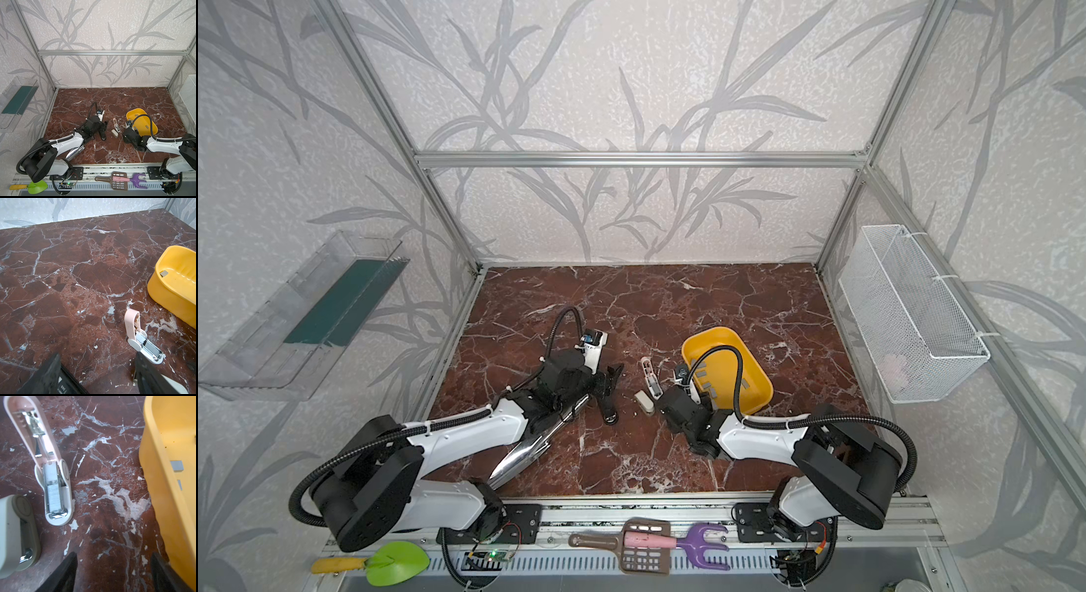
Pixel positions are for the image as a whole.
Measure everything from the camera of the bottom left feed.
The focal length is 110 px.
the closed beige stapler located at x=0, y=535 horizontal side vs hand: Left
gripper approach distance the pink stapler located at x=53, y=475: 5.3 cm
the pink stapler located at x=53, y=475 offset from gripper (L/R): 6.1 cm to the left
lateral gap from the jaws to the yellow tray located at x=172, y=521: 4.7 cm to the right
